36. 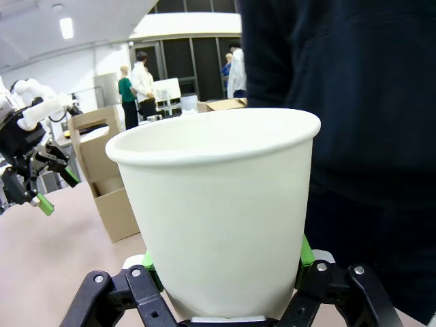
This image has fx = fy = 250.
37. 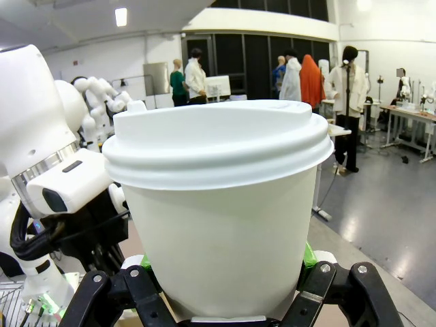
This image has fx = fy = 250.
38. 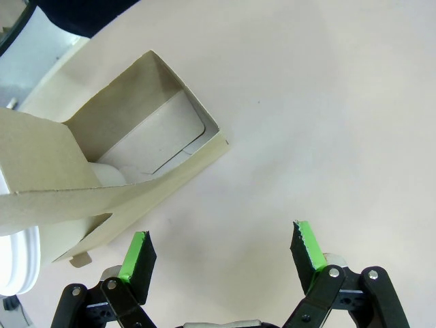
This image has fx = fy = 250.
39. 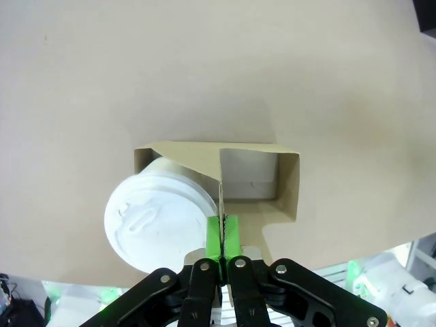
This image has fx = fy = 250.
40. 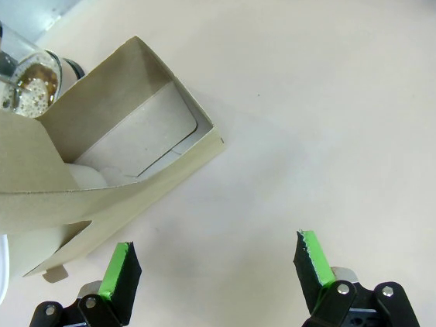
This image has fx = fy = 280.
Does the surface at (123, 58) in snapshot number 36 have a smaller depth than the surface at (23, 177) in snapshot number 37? No.
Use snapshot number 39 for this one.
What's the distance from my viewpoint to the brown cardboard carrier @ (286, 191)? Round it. 0.3 metres.
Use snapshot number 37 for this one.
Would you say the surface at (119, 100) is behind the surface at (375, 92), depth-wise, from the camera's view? No.
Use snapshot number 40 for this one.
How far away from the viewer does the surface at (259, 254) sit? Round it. 0.2 metres.
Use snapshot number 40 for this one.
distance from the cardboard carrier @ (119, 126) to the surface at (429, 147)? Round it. 0.3 metres.
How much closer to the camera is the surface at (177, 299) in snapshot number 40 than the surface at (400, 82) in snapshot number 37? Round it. 3.6 metres.
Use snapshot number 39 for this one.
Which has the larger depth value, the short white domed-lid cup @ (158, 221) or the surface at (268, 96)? The surface at (268, 96).
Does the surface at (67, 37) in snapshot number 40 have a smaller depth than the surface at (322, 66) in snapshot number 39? Yes.
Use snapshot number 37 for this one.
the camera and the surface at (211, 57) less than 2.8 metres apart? No.
